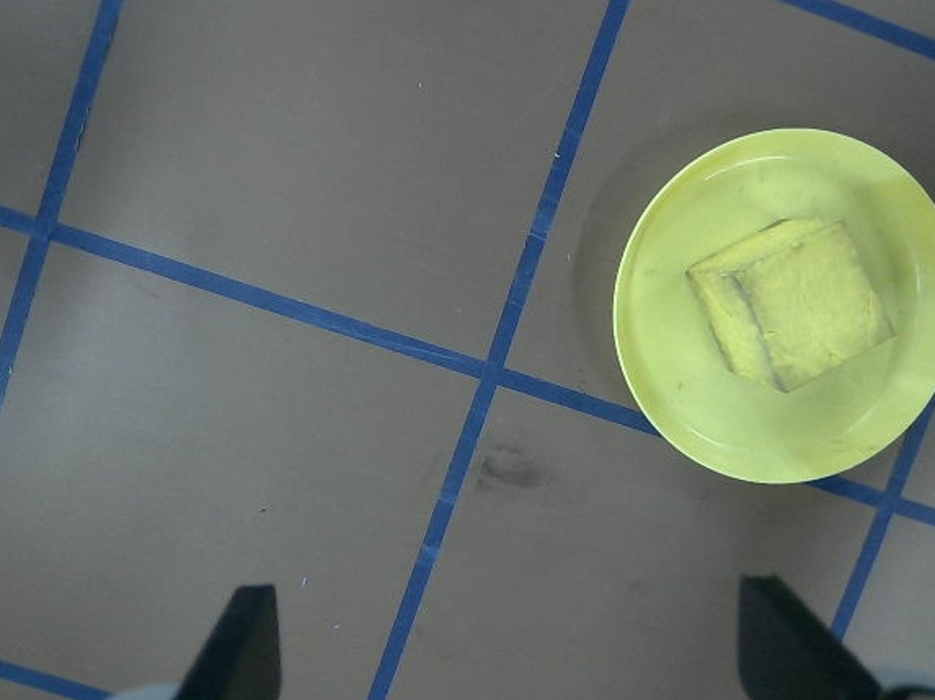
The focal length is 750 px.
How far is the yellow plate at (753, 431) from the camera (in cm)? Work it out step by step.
Actual size ≈ 18.4 cm
Opposite edges: (660, 431), (913, 179)
Size in the image = √((913 - 660)² + (431 - 179)²) = 357 px
Depth = focal length · actual size / size in the image = 750 · 18.4 / 357 = 38.7 cm
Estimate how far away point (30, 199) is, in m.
0.384
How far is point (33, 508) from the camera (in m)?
0.400
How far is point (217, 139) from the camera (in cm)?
38.5
